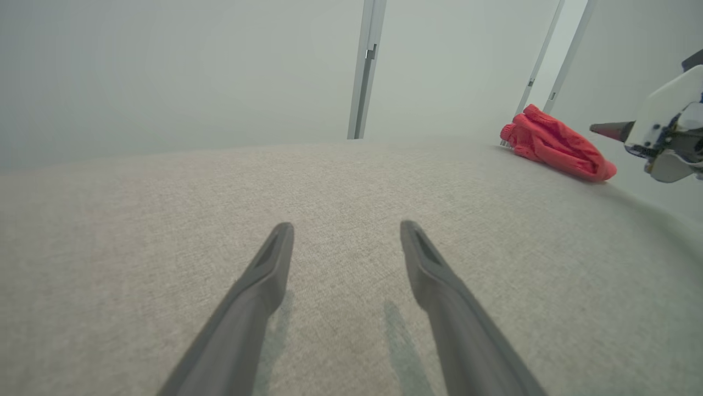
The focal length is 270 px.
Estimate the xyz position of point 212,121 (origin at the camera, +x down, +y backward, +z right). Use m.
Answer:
(-0.177, -0.543, -0.277)

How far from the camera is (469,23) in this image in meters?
0.818

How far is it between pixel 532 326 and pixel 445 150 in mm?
293

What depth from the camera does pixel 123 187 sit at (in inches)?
7.01

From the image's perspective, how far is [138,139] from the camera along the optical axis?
1.582ft

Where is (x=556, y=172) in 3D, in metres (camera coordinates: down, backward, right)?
(-0.051, -0.369, 0.289)

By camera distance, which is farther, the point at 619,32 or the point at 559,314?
the point at 619,32

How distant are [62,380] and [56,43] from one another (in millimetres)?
535

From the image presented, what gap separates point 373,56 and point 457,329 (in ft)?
2.465

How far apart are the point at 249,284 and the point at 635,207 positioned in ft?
1.435

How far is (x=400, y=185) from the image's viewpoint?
0.236 metres

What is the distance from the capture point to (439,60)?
2.698 ft

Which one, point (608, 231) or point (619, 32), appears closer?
point (608, 231)

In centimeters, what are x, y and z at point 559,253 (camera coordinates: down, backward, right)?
(3.1, -17.8, 14.2)

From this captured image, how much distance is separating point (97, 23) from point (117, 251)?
47.7 centimetres

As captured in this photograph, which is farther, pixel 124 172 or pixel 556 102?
pixel 556 102

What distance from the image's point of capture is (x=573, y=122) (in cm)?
113.7

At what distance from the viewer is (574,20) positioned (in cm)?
107.0

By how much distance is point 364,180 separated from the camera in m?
0.235

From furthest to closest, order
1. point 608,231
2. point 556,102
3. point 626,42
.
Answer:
point 556,102
point 626,42
point 608,231

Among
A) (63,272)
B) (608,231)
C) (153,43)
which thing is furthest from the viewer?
(153,43)

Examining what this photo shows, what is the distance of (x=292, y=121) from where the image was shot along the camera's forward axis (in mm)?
644

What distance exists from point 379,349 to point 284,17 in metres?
0.622
